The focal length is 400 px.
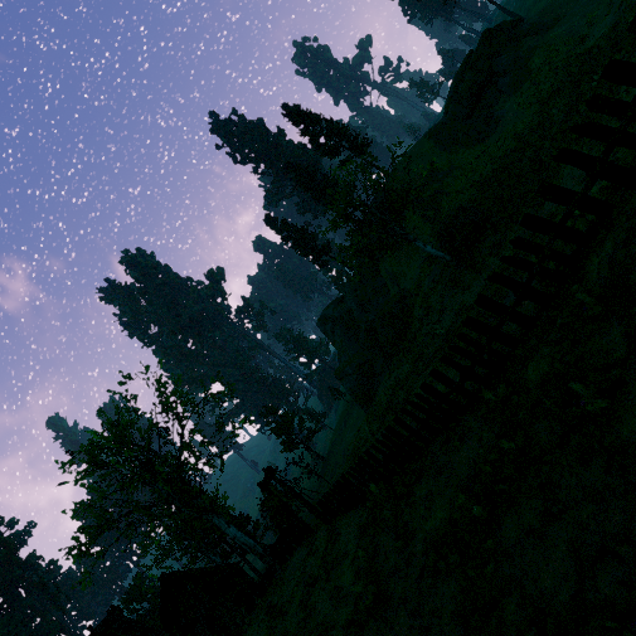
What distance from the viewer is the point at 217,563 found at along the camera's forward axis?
45374 mm

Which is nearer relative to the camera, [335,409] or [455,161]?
[455,161]

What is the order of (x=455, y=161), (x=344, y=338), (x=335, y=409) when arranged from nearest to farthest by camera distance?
(x=455, y=161) < (x=344, y=338) < (x=335, y=409)

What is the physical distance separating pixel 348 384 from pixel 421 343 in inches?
651

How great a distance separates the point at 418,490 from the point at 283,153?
70.4 m

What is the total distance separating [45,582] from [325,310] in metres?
64.4

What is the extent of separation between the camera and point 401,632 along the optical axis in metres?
9.23

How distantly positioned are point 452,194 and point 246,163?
50261mm

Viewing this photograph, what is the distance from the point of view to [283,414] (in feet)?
189

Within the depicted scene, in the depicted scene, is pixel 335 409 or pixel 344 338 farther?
pixel 335 409

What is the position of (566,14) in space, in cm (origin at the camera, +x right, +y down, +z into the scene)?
(1998, -2446, 3200)

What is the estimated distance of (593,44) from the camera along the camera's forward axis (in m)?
24.4

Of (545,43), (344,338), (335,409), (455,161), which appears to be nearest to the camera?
(545,43)

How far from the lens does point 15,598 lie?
69281mm

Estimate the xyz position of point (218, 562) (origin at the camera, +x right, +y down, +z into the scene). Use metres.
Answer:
(-11.02, 27.08, 45.40)

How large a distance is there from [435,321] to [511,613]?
20.9 m

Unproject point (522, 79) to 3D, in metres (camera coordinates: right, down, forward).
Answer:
(16.44, -19.20, 32.10)

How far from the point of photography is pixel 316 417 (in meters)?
67.5

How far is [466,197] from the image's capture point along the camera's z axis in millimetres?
34408

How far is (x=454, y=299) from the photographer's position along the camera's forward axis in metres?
24.2

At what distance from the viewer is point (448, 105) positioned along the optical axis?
38433 millimetres

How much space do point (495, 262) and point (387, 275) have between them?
89.9 feet
